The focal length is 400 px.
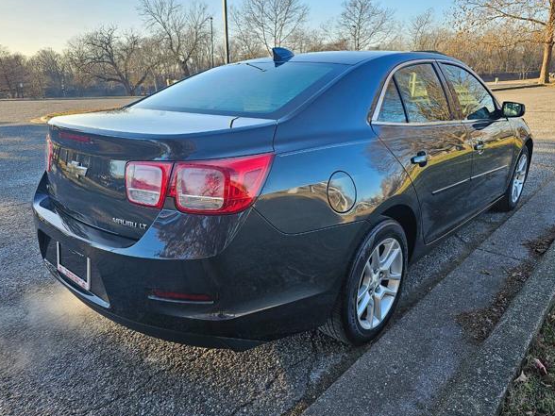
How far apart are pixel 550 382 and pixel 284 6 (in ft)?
168

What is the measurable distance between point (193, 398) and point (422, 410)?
1058mm

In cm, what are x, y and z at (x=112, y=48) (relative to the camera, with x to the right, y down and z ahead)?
(-2554, -2476, 6212)

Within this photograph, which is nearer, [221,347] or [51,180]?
[221,347]

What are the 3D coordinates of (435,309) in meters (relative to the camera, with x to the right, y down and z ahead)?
(1.02, 0.66, 2.59)

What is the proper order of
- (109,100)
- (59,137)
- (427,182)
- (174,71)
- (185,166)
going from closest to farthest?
(185,166)
(59,137)
(427,182)
(109,100)
(174,71)

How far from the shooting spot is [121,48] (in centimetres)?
6242

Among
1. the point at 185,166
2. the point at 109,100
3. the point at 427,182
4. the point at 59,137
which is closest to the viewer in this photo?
the point at 185,166

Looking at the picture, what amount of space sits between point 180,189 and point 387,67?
1.62m

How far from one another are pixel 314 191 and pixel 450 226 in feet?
5.70

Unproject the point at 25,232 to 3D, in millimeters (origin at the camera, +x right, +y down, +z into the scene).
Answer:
(-2477, 239, 3964)

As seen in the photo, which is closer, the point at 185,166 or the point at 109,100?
the point at 185,166

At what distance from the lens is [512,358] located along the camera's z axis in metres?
2.02

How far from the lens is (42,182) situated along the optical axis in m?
2.38

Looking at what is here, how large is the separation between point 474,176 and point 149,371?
2.74 m

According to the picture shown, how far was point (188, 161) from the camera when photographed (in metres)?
1.57

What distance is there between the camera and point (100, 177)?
5.88ft

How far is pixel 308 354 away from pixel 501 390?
947 mm

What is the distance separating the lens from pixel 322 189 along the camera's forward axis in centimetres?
184

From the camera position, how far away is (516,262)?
3.25 metres

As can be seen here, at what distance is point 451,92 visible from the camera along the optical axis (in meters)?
3.11

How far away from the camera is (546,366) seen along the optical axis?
206cm
